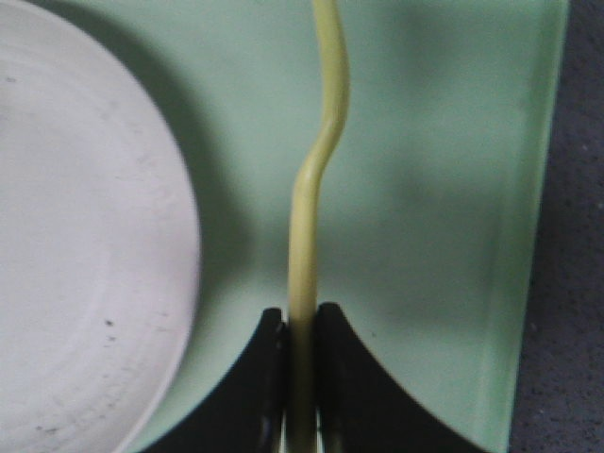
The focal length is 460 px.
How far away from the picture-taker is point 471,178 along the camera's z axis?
189 mm

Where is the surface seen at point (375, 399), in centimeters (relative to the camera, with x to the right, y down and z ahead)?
(1.2, 2.9, 7.4)

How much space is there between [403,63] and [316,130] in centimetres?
4.4

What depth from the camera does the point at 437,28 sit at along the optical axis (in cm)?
18.8

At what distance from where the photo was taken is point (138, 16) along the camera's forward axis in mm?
188

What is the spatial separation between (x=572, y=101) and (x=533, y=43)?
2.8 cm

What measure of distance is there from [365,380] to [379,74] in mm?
140

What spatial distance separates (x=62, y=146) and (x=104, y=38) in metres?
0.05

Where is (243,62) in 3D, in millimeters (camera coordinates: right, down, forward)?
(-23, -62, 188)

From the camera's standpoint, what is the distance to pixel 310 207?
0.12 meters

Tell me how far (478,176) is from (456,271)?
1.56 inches

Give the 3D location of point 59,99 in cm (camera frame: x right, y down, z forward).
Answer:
(-9.3, -4.5, 18.2)

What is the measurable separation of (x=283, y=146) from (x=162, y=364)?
94 millimetres

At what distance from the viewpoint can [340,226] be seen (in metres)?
0.19

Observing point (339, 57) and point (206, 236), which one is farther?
point (206, 236)

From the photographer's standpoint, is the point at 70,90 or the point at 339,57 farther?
the point at 70,90

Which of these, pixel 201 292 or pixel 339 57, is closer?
pixel 339 57

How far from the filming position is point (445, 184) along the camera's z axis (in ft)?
0.62

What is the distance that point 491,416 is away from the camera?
0.609 feet

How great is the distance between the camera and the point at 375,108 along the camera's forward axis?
0.19 m

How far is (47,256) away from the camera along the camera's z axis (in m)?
0.19
